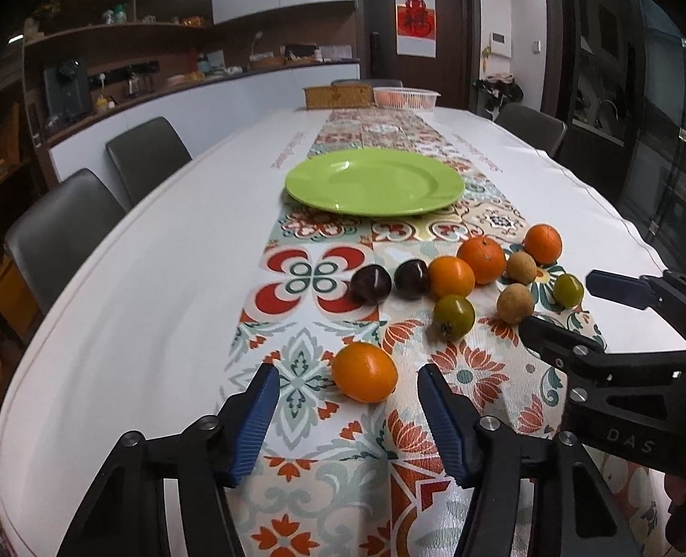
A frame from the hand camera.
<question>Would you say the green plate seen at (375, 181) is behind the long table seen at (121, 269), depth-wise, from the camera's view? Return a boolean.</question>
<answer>True</answer>
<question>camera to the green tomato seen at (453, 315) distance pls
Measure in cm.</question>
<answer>Roughly 16.0 cm.</answer>
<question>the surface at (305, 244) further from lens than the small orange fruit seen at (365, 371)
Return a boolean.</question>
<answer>True</answer>
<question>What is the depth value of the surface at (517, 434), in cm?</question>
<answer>Roughly 6.1 cm.</answer>
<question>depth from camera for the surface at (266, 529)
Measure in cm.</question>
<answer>Roughly 9.1 cm.</answer>
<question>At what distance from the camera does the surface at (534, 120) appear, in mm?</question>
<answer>Roughly 615 mm.</answer>
